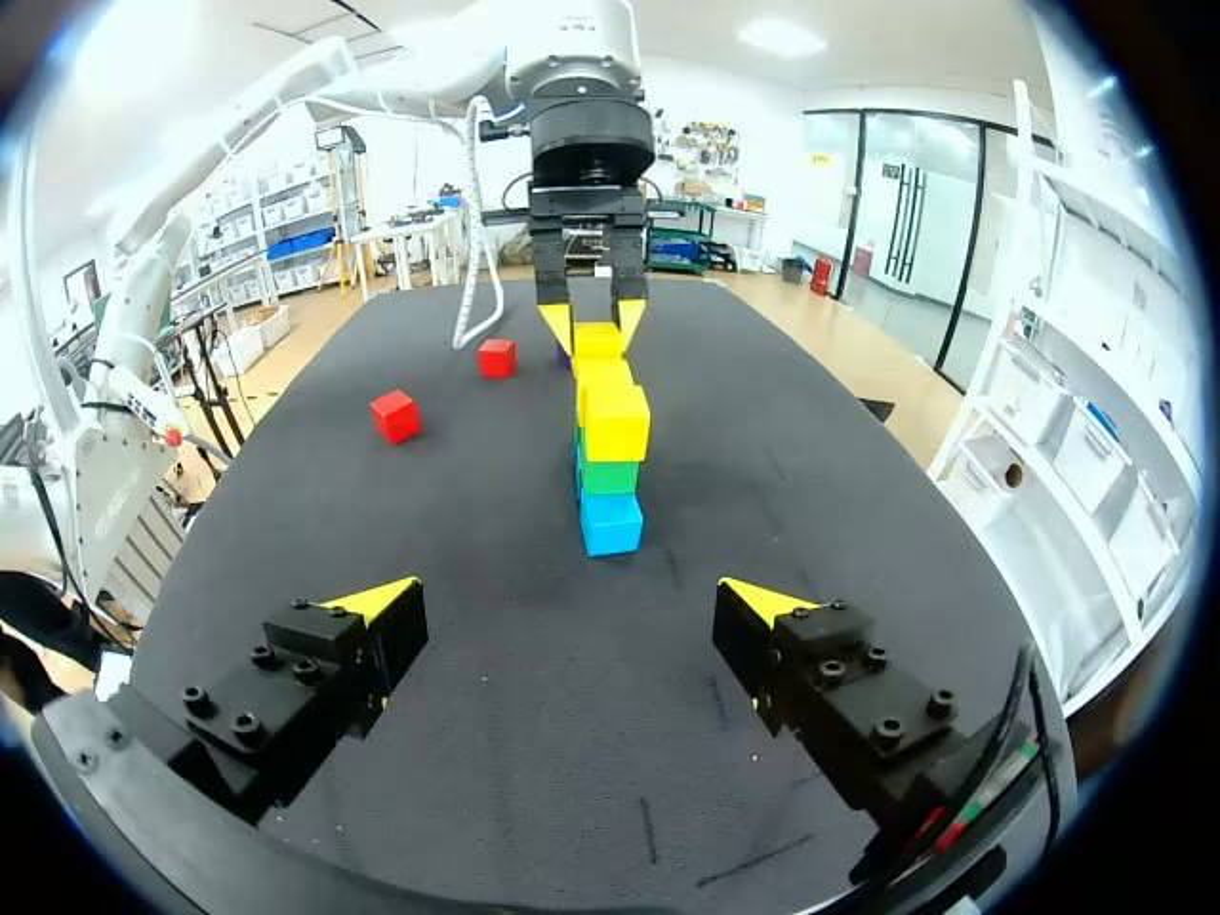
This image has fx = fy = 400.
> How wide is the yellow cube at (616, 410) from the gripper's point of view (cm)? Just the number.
3.1
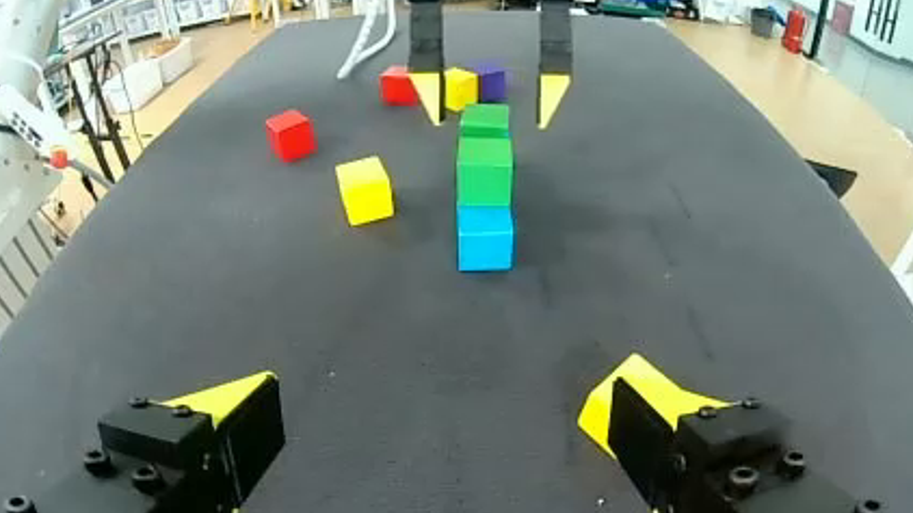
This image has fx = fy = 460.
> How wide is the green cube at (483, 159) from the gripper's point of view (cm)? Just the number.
2.9
